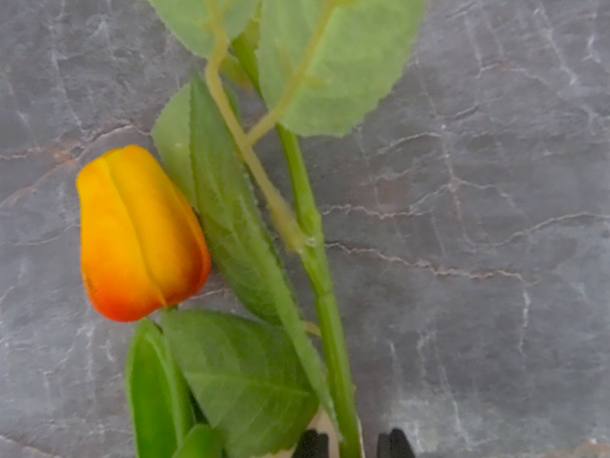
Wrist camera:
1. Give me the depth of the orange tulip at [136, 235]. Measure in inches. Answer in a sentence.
The distance from the camera to the orange tulip at [136, 235] is 4.1 in.
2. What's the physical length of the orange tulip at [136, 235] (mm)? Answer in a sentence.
Tip to tip, the orange tulip at [136, 235] measures about 42 mm.
